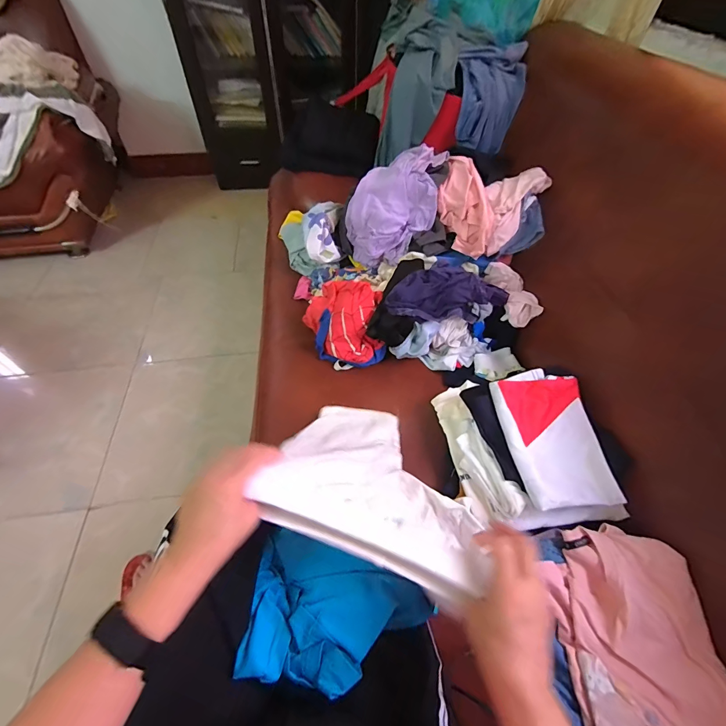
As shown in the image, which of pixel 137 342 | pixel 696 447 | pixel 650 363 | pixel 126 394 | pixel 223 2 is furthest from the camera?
pixel 223 2

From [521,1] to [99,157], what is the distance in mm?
1453

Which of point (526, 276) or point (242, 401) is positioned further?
point (242, 401)

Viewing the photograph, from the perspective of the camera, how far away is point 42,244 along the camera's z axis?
4.719 feet

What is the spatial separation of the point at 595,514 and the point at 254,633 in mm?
478

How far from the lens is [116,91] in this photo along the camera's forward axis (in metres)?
1.54

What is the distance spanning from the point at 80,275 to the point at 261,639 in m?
1.70

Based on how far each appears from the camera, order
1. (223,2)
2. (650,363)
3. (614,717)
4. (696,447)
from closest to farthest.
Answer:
(614,717) → (696,447) → (650,363) → (223,2)

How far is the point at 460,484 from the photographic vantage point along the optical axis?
0.56 m

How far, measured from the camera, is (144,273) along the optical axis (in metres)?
1.50

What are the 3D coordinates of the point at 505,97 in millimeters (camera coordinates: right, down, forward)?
(336, -624, 830)

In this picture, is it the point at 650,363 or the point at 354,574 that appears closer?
the point at 354,574

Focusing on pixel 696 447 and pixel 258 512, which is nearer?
pixel 258 512

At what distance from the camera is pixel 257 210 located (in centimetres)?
175.7

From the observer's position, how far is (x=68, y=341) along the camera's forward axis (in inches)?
47.45

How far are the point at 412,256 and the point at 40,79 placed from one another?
140.7 centimetres

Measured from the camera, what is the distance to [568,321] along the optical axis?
655 mm

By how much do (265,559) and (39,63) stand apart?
5.527ft

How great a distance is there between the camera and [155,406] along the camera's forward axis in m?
1.08

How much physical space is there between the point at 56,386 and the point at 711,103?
5.422 ft

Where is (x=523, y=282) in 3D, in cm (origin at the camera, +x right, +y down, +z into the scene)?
(34.2, -17.1, 75.1)

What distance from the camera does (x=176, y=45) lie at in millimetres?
1567

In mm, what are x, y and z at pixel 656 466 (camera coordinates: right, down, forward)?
(407, 144, 490)
